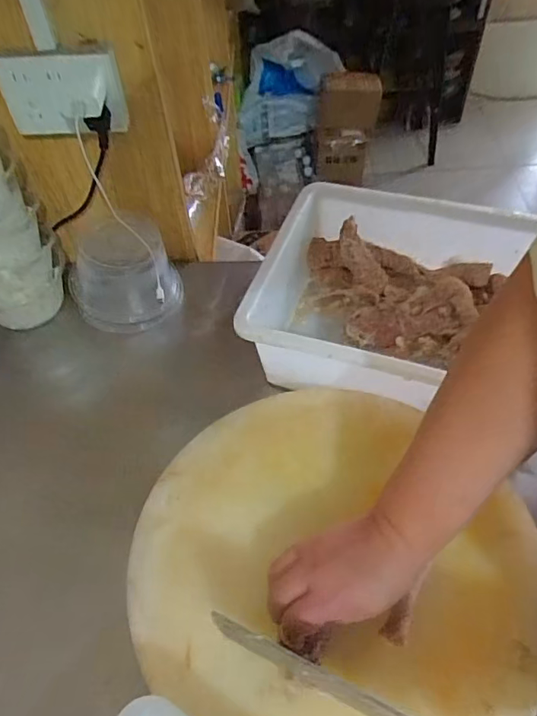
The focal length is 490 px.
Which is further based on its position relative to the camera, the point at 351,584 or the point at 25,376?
the point at 25,376

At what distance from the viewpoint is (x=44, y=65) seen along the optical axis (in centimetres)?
61.0

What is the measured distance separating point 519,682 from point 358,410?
0.307 meters

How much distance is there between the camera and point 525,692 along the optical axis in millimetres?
393

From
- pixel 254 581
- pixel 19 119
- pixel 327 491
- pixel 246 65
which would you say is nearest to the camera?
pixel 254 581

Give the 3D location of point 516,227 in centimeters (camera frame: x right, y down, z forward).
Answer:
(34.1, -17.4, 70.4)

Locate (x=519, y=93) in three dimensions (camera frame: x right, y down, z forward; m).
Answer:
(1.154, -1.201, 2.441)

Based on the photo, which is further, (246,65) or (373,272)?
(246,65)

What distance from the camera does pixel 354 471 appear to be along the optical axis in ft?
1.762

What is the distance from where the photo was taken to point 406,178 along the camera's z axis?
7.213 feet

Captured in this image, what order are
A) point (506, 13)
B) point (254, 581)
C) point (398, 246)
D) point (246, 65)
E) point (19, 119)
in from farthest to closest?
point (506, 13), point (246, 65), point (398, 246), point (19, 119), point (254, 581)

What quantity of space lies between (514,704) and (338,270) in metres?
0.586

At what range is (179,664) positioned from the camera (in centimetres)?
41.8

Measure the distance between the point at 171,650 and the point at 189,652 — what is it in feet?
0.055

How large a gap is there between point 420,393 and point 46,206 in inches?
24.27

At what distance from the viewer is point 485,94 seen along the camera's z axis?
2387mm

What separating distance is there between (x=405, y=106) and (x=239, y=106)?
79.1 centimetres

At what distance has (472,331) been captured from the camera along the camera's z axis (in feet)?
1.173

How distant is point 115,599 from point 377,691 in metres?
0.457

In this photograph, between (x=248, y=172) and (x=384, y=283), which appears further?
(x=248, y=172)

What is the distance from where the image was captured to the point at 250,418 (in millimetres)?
585

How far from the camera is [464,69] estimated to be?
224.3 cm

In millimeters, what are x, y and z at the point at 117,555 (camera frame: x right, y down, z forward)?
(-245, 322, 754)
